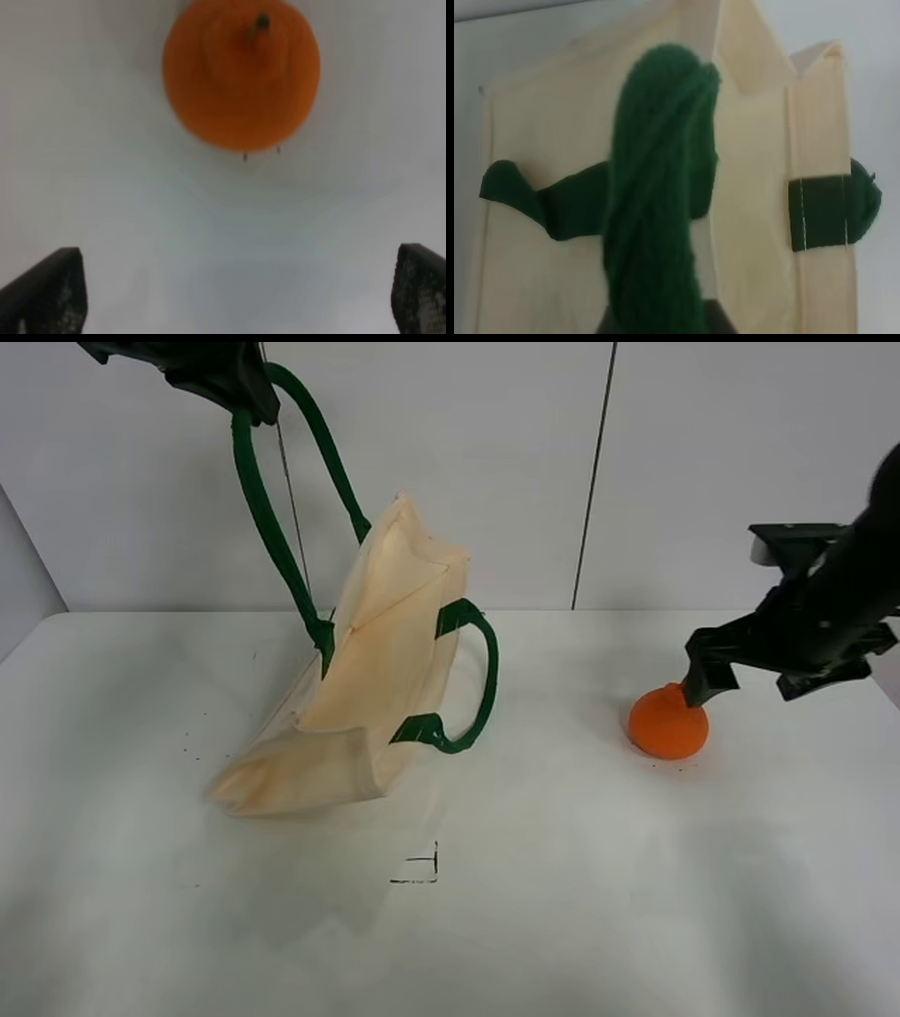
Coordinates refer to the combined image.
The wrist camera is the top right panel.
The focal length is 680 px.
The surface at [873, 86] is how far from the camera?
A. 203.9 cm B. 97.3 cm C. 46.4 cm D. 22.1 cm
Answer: C
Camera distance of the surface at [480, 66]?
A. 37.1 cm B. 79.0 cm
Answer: A
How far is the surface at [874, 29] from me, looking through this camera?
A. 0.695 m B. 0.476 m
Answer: B
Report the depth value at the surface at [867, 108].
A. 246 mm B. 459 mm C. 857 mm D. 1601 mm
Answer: B
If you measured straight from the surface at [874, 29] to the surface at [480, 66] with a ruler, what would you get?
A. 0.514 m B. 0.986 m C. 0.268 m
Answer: C
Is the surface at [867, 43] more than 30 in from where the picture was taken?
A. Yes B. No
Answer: B
